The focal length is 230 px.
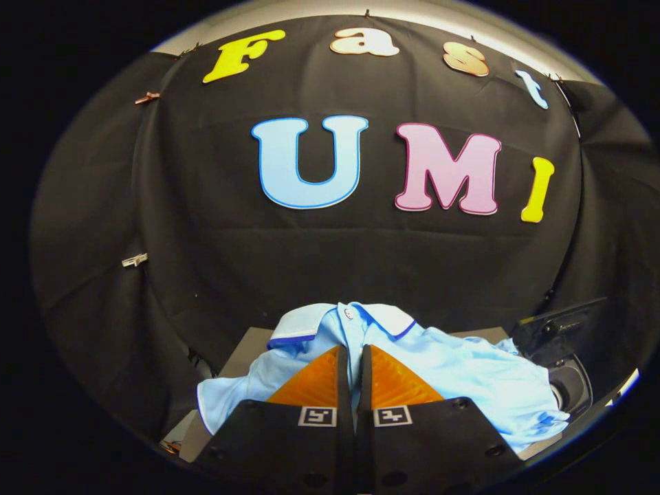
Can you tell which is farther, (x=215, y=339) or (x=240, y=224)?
(x=215, y=339)

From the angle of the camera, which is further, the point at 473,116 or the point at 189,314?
the point at 189,314

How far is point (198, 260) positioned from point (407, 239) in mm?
702

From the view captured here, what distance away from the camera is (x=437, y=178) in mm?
568

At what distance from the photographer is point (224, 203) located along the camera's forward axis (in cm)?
62.2

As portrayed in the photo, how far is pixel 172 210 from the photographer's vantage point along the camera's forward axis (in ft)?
2.065

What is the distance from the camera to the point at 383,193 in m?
0.595

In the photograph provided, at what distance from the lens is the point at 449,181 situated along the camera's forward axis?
1.864 feet

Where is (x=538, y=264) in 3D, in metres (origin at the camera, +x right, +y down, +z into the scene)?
(0.859, 0.069, 0.633)

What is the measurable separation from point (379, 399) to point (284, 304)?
70.7 cm

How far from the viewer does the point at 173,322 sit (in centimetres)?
74.9

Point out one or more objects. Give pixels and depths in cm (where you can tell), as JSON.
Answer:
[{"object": "washer", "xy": [562, 344]}, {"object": "table", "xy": [251, 342], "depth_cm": 28.3}, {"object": "shirt", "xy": [463, 378]}]

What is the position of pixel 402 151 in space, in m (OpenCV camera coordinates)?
(0.192, -0.309, 0.549)

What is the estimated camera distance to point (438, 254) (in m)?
0.646

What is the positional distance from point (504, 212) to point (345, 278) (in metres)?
0.596

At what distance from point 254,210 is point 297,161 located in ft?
0.657

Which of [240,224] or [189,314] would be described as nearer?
[240,224]

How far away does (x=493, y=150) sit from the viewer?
51.3 centimetres
